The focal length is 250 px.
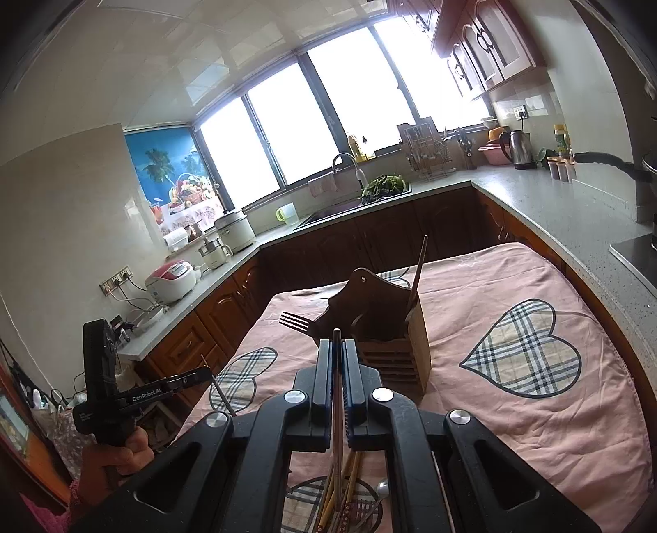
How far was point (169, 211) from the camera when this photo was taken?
1764 millimetres

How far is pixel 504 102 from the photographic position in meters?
1.151

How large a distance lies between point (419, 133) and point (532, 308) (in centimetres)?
151.8

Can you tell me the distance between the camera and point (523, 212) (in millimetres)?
575

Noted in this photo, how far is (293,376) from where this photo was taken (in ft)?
1.559

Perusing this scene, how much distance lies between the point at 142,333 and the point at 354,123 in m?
2.129

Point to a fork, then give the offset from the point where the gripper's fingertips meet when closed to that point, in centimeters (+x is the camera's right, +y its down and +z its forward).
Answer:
[295,321], offset (-5.5, 1.9, 21.6)

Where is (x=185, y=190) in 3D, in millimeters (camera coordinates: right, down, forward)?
(-1378, -845, 1948)

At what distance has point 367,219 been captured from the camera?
56.34 inches

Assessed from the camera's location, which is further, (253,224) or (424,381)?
(253,224)

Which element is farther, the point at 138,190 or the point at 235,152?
the point at 235,152

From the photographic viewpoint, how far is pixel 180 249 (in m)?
1.674

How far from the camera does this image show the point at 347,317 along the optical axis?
38.5 cm

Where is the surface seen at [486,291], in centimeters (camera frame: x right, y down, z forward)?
(31.8, 2.2, 45.8)

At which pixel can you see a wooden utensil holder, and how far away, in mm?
[390, 332], 331 mm

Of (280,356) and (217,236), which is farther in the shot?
(217,236)

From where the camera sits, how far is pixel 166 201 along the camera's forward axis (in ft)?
5.728

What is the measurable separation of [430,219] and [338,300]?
113.8cm

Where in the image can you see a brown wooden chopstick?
[337, 414]

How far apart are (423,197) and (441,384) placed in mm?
1168

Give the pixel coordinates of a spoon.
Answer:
(383, 489)
